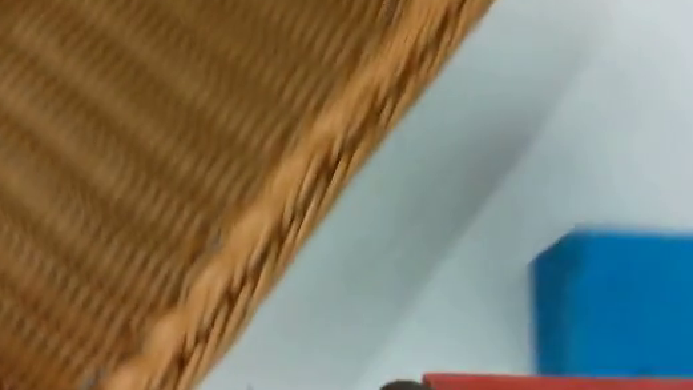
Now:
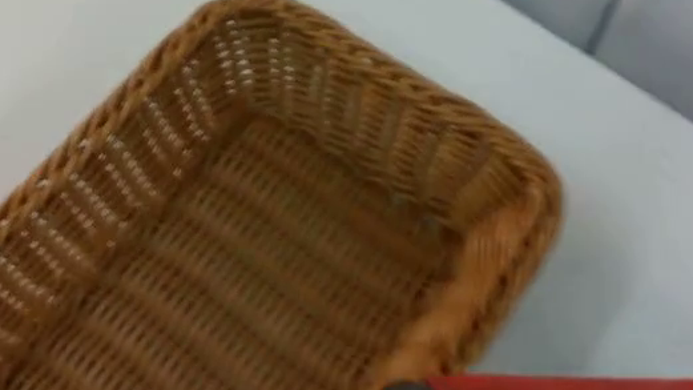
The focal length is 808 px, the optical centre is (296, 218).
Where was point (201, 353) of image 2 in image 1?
[106, 115]
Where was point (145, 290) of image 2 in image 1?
[41, 42]
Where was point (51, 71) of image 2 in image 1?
out of view
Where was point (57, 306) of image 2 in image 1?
out of view
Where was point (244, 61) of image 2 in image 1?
out of view
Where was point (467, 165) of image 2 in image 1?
out of view
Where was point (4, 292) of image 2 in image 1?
out of view
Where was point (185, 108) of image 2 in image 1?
out of view
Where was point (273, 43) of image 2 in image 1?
out of view
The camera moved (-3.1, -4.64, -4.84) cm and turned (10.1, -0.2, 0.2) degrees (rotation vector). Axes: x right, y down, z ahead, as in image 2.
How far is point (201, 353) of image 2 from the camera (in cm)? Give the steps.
Same point in image 1: (106, 115)
Lens distortion: small
With the camera's turn undone = (106, 115) rotated by (-10.1, 0.2, -0.2) degrees = (110, 259)
Shift in y = 259 - 353 = -94 px
Pixels from centre = 259 - 218 = 41 px
Depth = (focal length * move down - pixels from centre * move ahead) / shift = (808 * (-4.64) - 41 * (-4.84)) / (-94) = (-3749.12 - (-198.44)) / (-94) = -3550.68 / (-94) = 37.8 cm
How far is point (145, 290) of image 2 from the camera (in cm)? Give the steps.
Same point in image 1: (41, 42)
Lens distortion: small
With the camera's turn undone = (41, 42) rotated by (-10.1, 0.2, -0.2) degrees = (49, 188)
Shift in y = 188 - 290 = -102 px
Pixels from centre = 188 - 218 = -30 px
Depth = (focal length * move down - pixels from centre * move ahead) / shift = (808 * (-4.64) - (-30) * (-4.84)) / (-102) = (-3749.12 - 145.2) / (-102) = -3894.32 / (-102) = 38.2 cm
